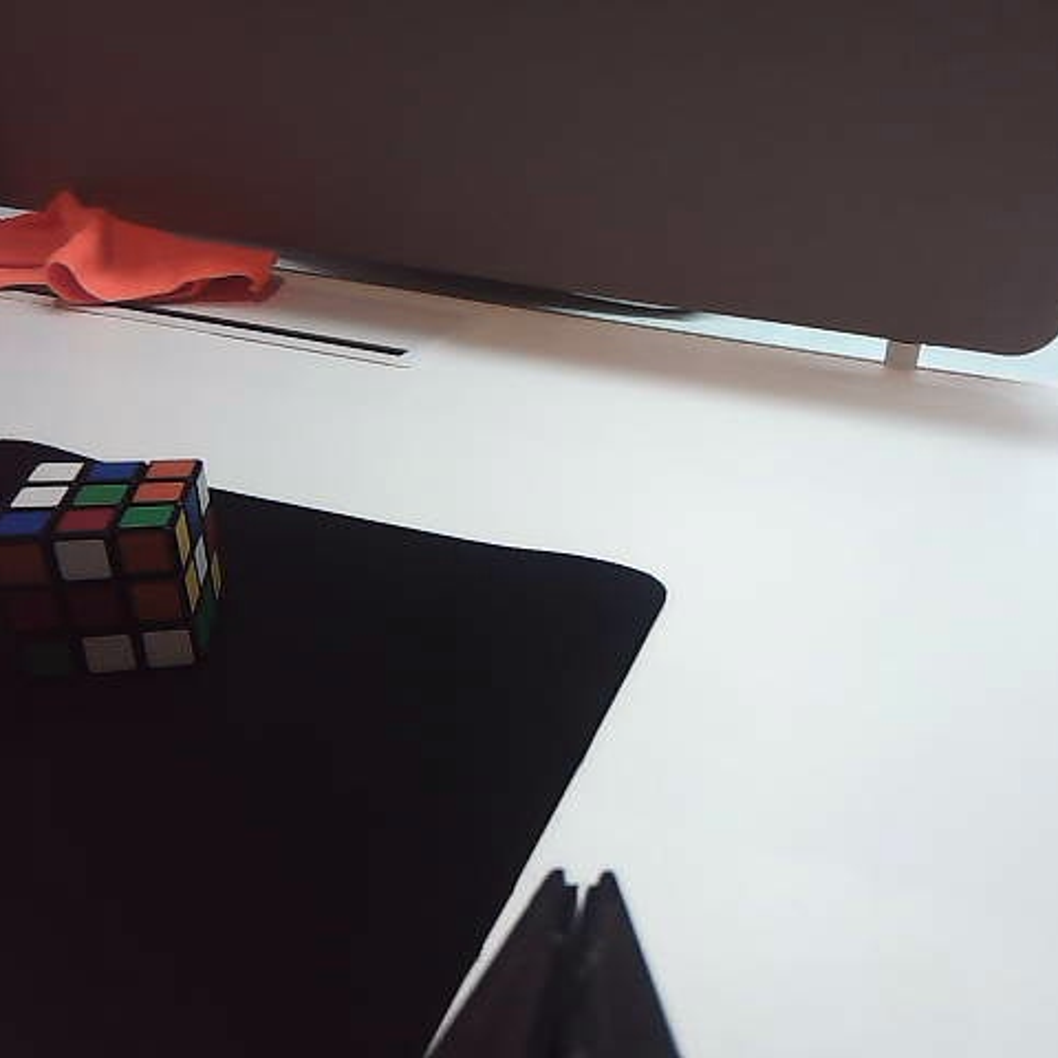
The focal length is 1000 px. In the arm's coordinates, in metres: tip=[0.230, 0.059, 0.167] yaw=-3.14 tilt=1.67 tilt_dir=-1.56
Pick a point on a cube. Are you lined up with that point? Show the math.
Cube: at (106, 567)
Where the gripper would land if it went straight down: below the image
Gap right in the image ≈ -0.179 m
Gap up in the image ≈ 0.221 m
Image right, in the arm's axes = (cos(yaw), sin(yaw)) = (cos(-3.14), sin(-3.14)) = (-1.000, -0.002)
Image up, in the arm's axes = (-sin(yaw), cos(yaw)) = (0.002, -1.000)
Move = gap right × image right + gap up × image up = -0.179 × (-1.000, -0.002) + 0.221 × (0.002, -1.000) = (0.179, -0.221) m
New position = tip + move = (0.230, 0.059) + (0.179, -0.221) = (0.409, -0.162) m
Distance to move = √(0.179² + (-0.221)²) = 0.284 m
Lined up (within 0.02 m)? 0.284 ≥ 0.02, so no
